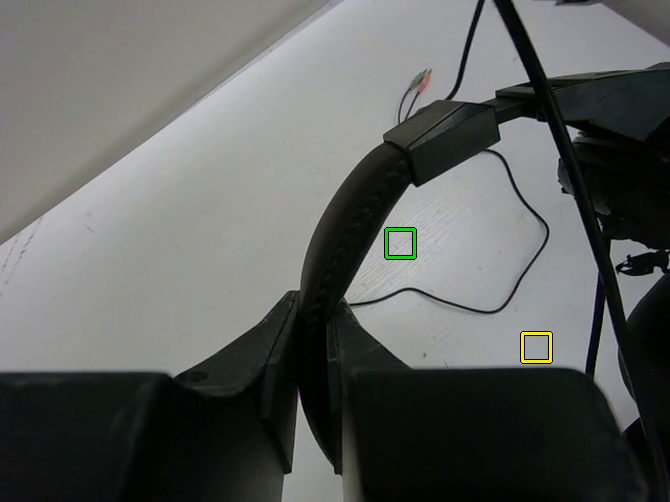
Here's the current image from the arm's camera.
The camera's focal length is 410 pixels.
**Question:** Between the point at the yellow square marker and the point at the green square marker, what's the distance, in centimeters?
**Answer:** about 20.6 cm

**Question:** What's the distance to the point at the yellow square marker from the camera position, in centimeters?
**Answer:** about 48.5 cm

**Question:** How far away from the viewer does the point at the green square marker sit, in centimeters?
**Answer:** about 53.5 cm

